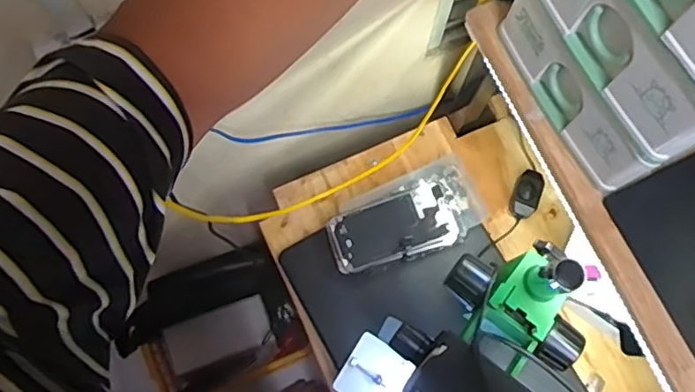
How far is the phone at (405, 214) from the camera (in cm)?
79.7
